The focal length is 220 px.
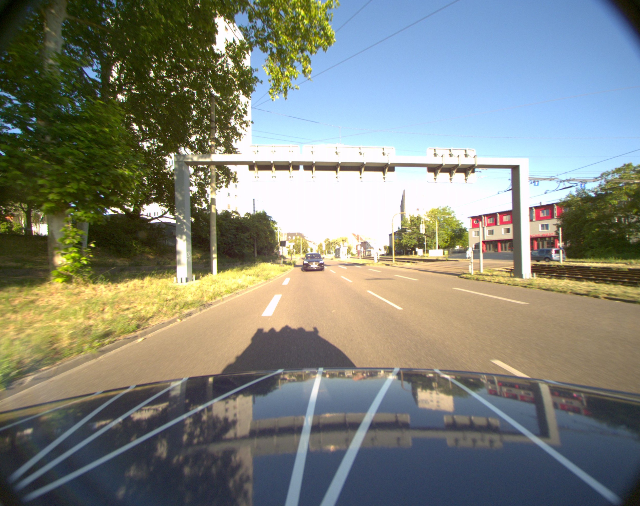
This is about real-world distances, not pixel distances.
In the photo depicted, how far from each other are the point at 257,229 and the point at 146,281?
2106 cm

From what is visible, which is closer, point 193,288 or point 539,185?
point 193,288

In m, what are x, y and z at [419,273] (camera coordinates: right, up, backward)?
(7.23, -1.34, -16.60)

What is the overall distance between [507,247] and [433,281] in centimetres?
7224

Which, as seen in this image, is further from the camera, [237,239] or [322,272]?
[237,239]

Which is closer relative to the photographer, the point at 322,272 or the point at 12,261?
the point at 12,261

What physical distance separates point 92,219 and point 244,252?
21288 millimetres

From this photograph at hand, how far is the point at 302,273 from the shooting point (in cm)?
1883

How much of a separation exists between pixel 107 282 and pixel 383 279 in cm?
1277

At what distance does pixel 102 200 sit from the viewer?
749 centimetres

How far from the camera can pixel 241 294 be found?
9309 millimetres

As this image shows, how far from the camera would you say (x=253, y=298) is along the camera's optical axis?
28.4 ft

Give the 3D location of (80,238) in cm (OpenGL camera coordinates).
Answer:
(-661, 47, -618)

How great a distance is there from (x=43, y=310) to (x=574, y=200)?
62518 mm

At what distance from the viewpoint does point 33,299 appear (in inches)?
234

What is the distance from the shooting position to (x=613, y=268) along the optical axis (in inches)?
610

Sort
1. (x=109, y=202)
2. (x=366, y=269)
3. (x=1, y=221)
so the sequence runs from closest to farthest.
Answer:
1. (x=109, y=202)
2. (x=1, y=221)
3. (x=366, y=269)

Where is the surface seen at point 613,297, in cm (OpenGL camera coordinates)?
(924, -132, -709)

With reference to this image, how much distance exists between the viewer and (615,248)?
28.5 meters

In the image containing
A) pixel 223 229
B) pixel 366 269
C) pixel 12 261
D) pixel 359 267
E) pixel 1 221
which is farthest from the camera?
pixel 223 229

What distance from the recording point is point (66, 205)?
19.0 feet

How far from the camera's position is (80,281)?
6831mm

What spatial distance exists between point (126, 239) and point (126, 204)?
1354cm
